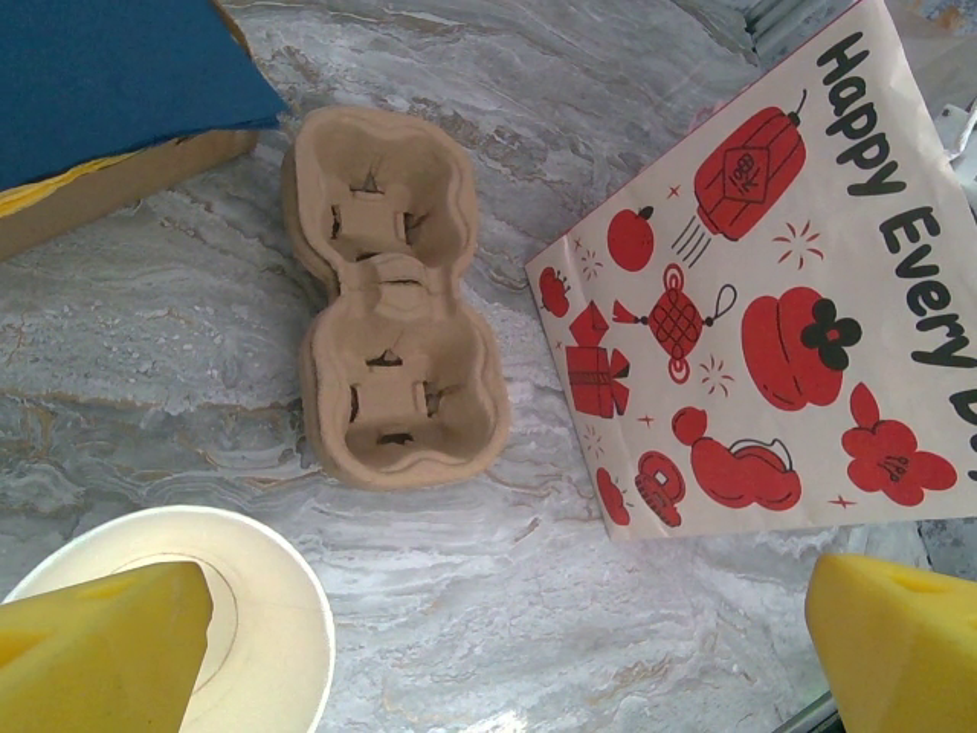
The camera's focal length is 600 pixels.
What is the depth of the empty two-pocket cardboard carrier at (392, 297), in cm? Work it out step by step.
True size ≈ 21.2 cm
Endpoints: (368, 109), (417, 488)
Size in the image = √((417 - 368)² + (488 - 109)²) = 382 px
Depth = focal length · true size / size in the image = 600 · 21.2 / 382 = 33.3 cm
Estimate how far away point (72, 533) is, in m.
0.273
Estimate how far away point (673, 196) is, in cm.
31.7
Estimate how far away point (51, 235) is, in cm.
29.4
